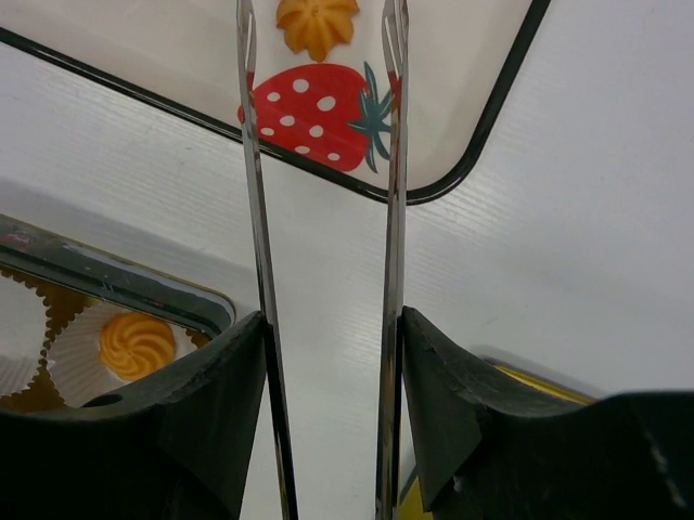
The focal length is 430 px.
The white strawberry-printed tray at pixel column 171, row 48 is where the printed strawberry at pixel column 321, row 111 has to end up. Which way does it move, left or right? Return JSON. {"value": "left"}
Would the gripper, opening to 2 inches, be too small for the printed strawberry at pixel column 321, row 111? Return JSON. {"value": true}
